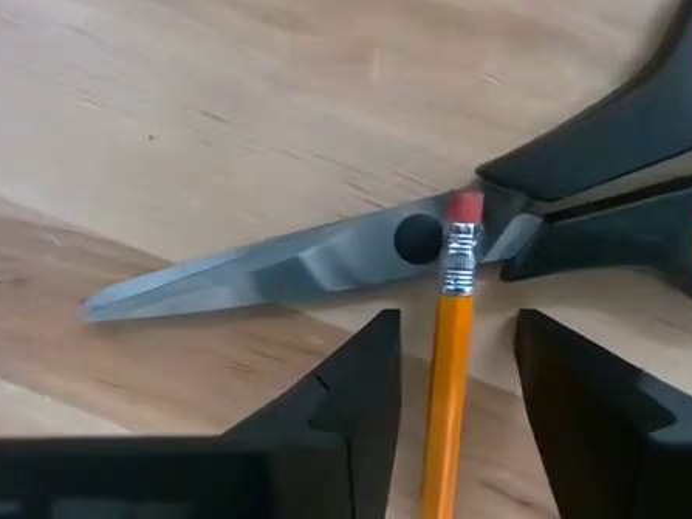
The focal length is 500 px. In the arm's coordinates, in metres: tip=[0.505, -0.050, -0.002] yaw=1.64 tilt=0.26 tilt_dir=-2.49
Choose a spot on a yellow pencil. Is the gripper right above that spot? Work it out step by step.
Yellow pencil: pixel (449, 395)
Where the gripper would land: (467, 327)
Offset right in the image ≈ -0.003 m
Offset up in the image ≈ -0.011 m
Image right, in the arm's axes = (cos(yaw), sin(yaw)) = (cos(1.64), sin(1.64)) = (-0.069, 0.998)
Image up, in the arm's axes = (-sin(yaw), cos(yaw)) = (-0.998, -0.069)
Move = offset right · image right + offset up · image up = -0.003 · (-0.069, 0.998) + (-0.011) · (-0.998, -0.069) = (0.011, -0.002) m
New position = tip + move = (0.505, -0.050) + (0.011, -0.002) = (0.516, -0.052) m
Distance to move = √(0.011² + (-0.002)²) = 0.011 m
Lined up (within 0.02 m)? 0.011 < 0.02, so yes
